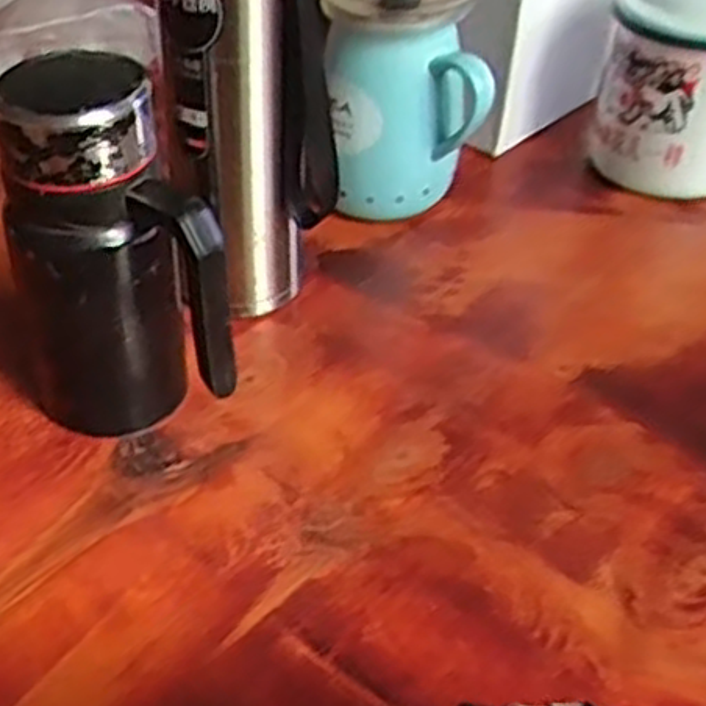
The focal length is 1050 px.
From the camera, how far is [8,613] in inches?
15.57

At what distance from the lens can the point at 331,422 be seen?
494 millimetres

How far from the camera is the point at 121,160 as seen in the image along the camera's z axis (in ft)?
1.339

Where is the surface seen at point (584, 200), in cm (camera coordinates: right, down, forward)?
(12.7, -8.2, 64.2)

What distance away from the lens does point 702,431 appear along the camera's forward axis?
1.635 feet

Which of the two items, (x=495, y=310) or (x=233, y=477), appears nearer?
(x=233, y=477)

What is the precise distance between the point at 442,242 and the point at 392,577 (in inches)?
9.11

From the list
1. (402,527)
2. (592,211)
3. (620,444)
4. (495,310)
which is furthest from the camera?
(592,211)

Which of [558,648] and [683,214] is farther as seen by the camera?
[683,214]

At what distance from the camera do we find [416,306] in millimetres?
562

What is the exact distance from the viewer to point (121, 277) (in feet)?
1.448

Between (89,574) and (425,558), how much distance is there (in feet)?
0.454

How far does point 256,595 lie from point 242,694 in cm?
4.7

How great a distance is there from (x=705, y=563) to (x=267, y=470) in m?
0.183

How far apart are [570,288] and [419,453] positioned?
16.1cm

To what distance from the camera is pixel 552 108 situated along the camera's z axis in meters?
0.679

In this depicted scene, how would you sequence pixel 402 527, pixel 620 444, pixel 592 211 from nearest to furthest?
pixel 402 527 < pixel 620 444 < pixel 592 211

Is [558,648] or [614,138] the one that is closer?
[558,648]

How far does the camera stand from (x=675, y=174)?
0.641m

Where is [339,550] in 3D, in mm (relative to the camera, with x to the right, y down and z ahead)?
(-5, 83, 435)

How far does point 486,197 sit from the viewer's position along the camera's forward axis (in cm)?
67.6

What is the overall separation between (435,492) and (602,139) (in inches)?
11.17

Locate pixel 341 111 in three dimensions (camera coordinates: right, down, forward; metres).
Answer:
(-0.009, -0.125, 0.588)
